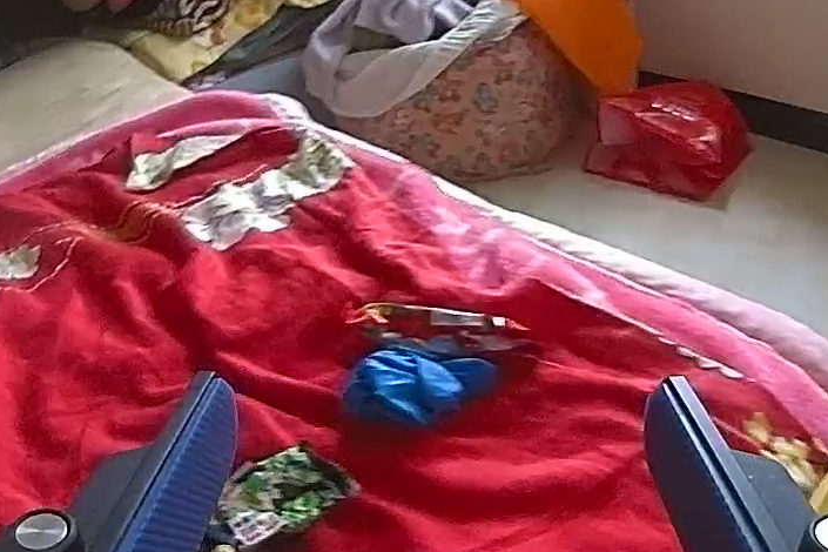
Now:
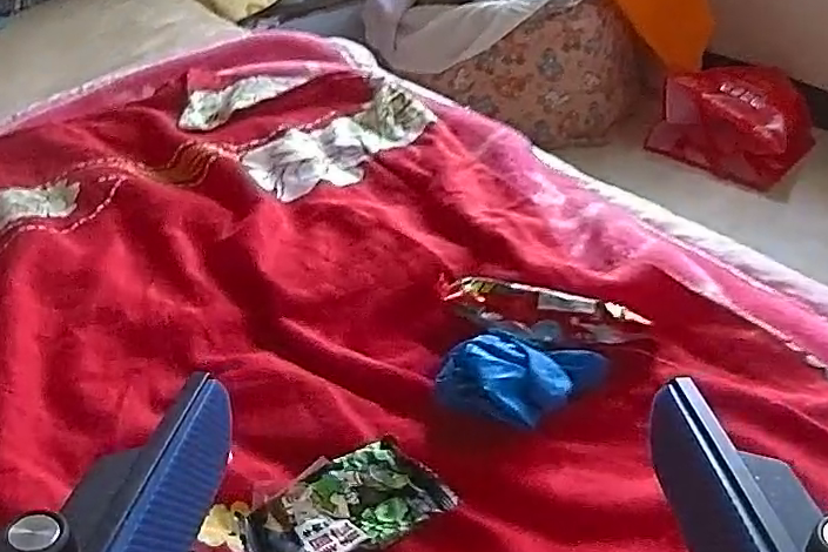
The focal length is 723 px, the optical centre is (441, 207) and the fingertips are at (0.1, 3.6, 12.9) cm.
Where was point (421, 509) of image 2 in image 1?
[329, 497]
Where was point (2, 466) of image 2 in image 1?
out of view
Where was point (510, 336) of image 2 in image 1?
[407, 350]
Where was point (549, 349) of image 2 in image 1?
[443, 359]
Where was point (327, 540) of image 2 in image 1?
[254, 529]
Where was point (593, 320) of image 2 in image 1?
[481, 331]
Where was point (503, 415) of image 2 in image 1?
[398, 416]
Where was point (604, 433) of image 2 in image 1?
[493, 428]
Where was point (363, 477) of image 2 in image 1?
[283, 476]
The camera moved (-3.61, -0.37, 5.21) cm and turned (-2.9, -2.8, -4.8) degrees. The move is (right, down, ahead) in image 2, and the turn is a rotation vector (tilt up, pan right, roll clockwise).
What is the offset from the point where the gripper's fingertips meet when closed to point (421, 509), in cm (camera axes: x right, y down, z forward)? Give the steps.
Same point in image 1: (329, 497)
Lens distortion: too large to triangulate
Depth: about 24.6 cm
Right of the camera: about -0.8 cm
Down from the camera: about 11.0 cm
Offset = (right, down, depth) - fingertips = (-0.8, 11.0, 24.6) - (0.1, 3.6, 12.9) = (-0.9, 7.4, 11.7) cm
Is that point where the fingertips would close? no
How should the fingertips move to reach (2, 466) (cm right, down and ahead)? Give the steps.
Same point in image 1: out of view, so can't triangulate
Depth: about 26.9 cm
Right of the camera: about -20.0 cm
Down from the camera: about 11.8 cm
Offset = (right, down, depth) - fingertips = (-20.0, 11.8, 26.9) - (0.1, 3.6, 12.9) = (-20.1, 8.2, 14.0) cm
Is that point where the fingertips would close? no
